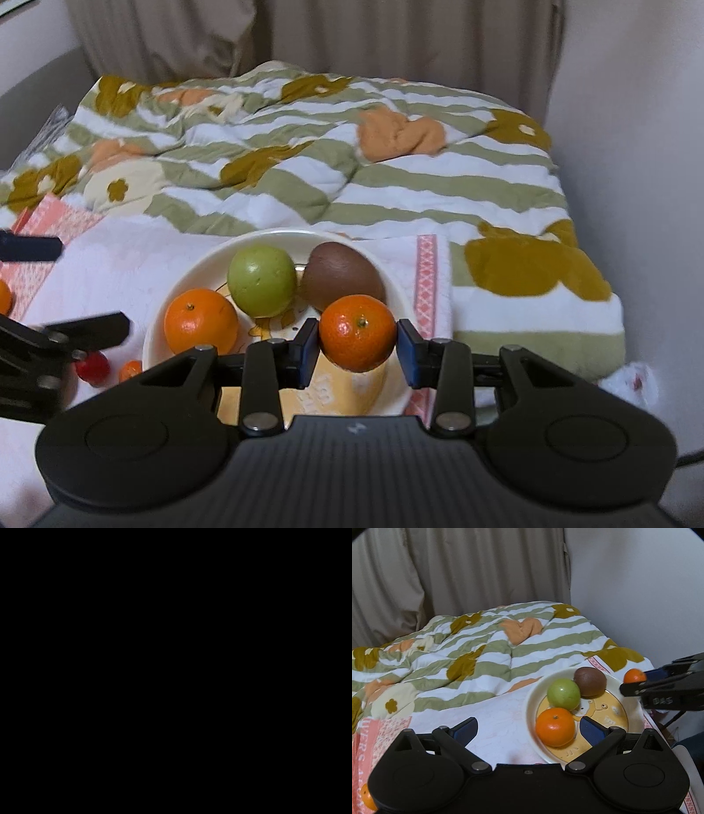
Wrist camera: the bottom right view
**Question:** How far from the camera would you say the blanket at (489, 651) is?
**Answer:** That's 66.6 centimetres.

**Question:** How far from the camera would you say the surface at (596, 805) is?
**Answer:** That's 3.9 centimetres.

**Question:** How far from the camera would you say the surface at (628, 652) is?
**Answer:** That's 49.6 centimetres.

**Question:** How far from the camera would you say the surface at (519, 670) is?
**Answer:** That's 64.8 centimetres.

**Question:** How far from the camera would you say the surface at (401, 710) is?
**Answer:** That's 52.4 centimetres.

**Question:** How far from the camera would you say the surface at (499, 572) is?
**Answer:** That's 101.8 centimetres.

